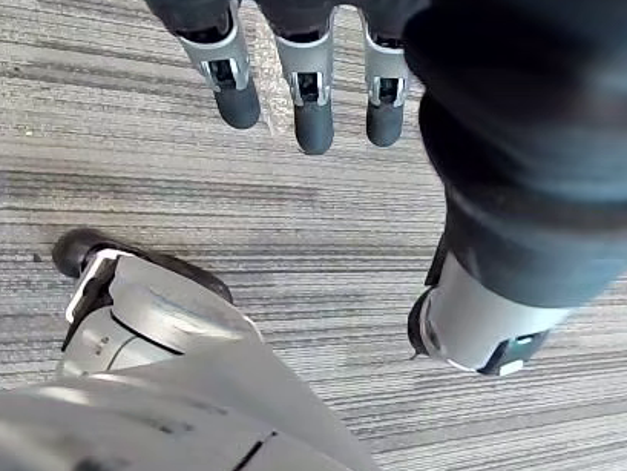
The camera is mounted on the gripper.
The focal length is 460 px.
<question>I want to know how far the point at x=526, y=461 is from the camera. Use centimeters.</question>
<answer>71.6</answer>
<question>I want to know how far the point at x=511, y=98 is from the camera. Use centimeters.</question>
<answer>6.1</answer>
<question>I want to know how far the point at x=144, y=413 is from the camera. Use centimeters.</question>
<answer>12.3</answer>
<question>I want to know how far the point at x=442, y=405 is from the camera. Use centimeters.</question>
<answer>66.7</answer>
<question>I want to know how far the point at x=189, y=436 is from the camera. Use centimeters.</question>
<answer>11.7</answer>
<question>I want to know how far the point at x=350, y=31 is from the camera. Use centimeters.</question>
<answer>59.9</answer>
